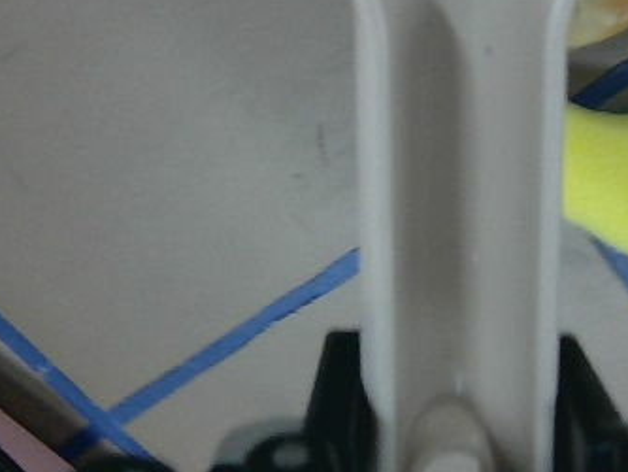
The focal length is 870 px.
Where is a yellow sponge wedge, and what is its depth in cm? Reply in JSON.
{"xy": [621, 155], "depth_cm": 30.1}
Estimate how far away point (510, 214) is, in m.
0.131
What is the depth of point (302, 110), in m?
0.338
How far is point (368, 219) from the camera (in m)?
0.129
